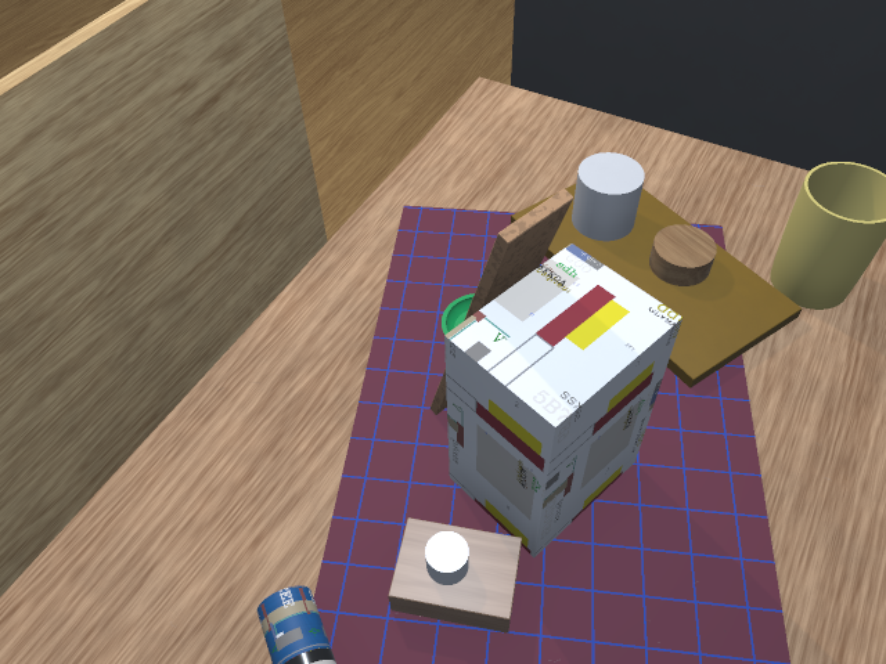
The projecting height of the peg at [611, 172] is 5 cm.
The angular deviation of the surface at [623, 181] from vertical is 90°.
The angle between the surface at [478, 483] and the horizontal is 90°.
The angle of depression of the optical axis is 51°.
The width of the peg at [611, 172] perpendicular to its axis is 5 cm.
